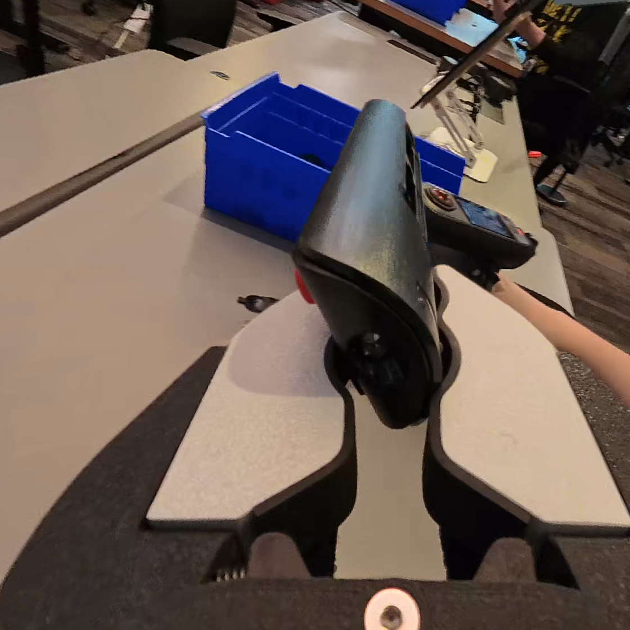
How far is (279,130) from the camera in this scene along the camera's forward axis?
2.067 ft

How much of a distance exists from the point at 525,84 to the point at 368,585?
228.5 centimetres

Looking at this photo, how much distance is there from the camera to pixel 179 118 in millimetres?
652

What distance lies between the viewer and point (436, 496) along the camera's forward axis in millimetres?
73

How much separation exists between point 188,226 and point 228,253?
0.170 feet

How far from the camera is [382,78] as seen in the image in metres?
1.206

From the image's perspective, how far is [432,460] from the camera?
0.234ft

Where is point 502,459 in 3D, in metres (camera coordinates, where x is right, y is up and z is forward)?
(0.030, -0.023, 0.068)

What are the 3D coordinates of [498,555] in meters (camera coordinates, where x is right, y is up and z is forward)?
(0.024, -0.031, 0.056)

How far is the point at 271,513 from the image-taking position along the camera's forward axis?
0.067 m

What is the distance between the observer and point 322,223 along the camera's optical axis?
0.082 metres

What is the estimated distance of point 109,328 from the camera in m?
0.379

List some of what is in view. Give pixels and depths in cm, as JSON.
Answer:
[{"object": "black remote", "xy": [370, 257], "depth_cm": 7.7}, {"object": "grey table", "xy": [48, 316], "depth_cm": 37.4}, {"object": "blue bin", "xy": [265, 163], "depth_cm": 45.9}]
